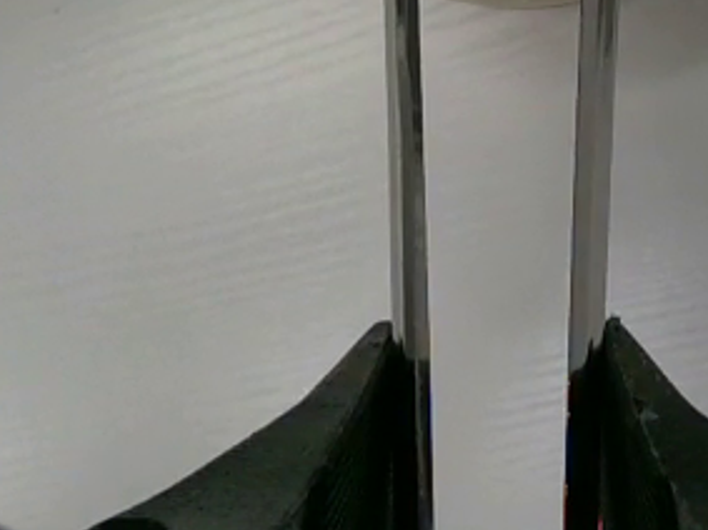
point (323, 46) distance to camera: 26.6 centimeters
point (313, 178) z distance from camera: 27.6 centimeters
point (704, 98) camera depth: 24.5 centimeters
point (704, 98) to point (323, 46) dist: 10.3 centimeters
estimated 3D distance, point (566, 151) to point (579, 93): 1.6 centimeters
